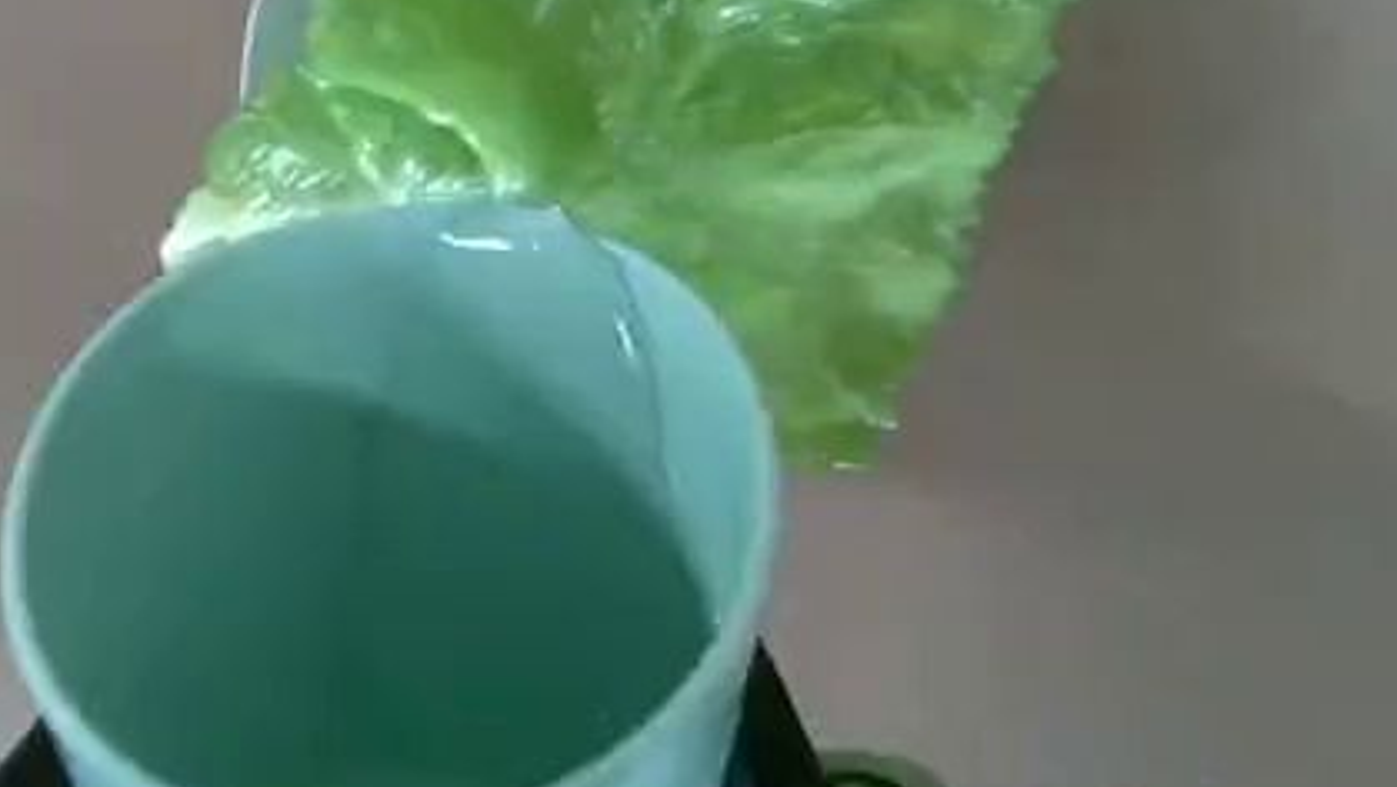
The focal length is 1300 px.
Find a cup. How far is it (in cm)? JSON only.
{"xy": [391, 515], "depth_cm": 15.6}
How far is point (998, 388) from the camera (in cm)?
23.9
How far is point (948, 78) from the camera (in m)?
0.181
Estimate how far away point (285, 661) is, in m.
0.157
